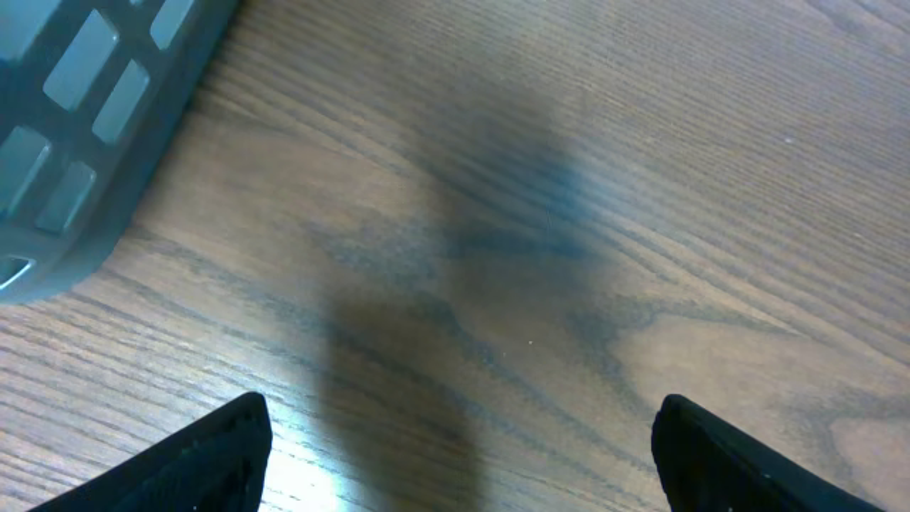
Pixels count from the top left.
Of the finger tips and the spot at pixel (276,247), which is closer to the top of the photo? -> the spot at pixel (276,247)
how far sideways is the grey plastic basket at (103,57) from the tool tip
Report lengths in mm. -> 101 left
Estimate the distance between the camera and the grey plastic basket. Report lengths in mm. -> 131
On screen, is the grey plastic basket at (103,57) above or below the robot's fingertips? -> above
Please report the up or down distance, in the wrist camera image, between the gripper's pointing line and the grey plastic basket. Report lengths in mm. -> 66 up
